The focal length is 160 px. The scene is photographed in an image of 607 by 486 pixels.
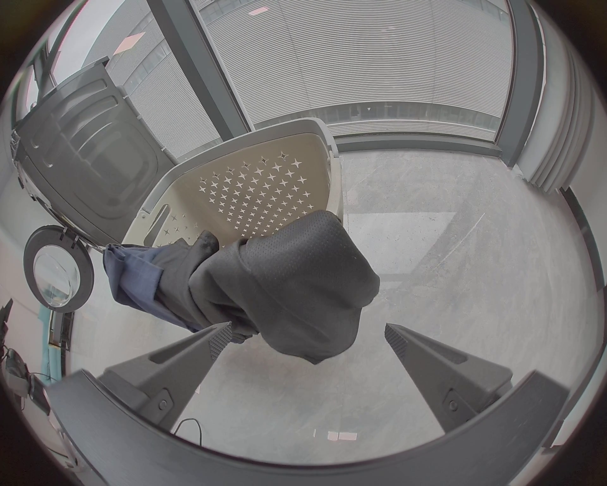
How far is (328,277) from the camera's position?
10.2 centimetres

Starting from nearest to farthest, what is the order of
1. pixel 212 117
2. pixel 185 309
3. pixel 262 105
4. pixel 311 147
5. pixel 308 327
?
pixel 308 327 < pixel 185 309 < pixel 311 147 < pixel 212 117 < pixel 262 105

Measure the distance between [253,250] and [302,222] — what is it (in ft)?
0.115

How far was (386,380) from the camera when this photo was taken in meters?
0.283

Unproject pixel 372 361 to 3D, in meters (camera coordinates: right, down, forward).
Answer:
(0.159, 0.279, 0.316)

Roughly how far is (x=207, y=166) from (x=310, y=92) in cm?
64.8

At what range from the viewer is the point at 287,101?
63.6cm

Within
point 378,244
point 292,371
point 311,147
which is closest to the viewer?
point 311,147

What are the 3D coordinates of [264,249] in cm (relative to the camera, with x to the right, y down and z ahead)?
(-2.4, 0.4, 9.7)

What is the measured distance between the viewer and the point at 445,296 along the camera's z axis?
337 millimetres

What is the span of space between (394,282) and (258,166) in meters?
0.434

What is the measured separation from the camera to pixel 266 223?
463 millimetres

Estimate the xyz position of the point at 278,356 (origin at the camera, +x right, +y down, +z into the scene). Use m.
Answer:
(-0.067, 0.298, 0.373)

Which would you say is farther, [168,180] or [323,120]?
[323,120]

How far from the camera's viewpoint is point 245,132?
0.727 meters

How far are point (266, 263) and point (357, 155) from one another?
826mm

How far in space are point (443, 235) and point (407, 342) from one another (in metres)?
0.525

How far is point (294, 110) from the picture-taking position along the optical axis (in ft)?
2.207

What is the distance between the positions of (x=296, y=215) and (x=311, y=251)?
0.338 metres

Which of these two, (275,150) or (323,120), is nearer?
(275,150)

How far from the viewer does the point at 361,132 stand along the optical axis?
722 mm

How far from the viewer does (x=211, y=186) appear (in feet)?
1.146

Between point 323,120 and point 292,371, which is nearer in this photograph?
point 292,371
